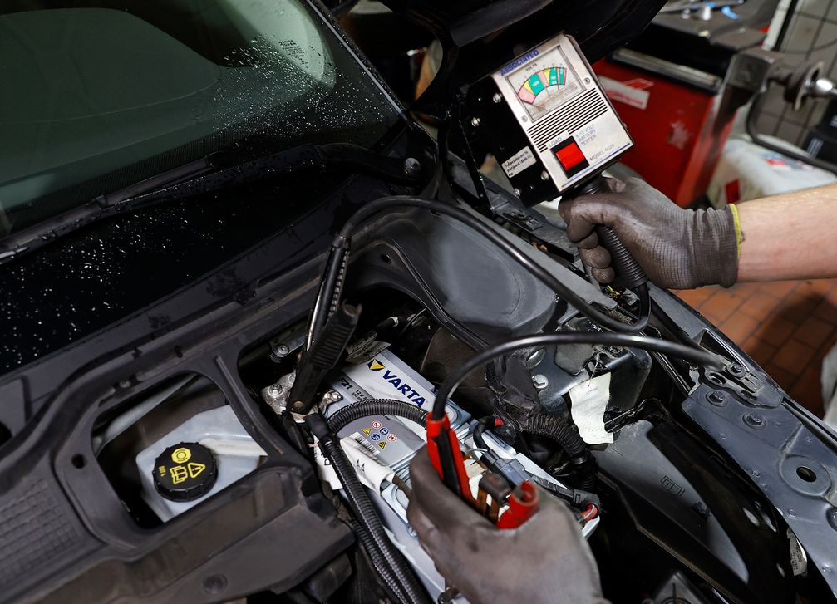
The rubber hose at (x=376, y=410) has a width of 1.9 cm.
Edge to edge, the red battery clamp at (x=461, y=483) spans 4.6 cm.
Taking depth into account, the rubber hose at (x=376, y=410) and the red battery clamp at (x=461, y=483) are 19.2 cm apart.
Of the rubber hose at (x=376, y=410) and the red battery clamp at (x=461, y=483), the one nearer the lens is the red battery clamp.
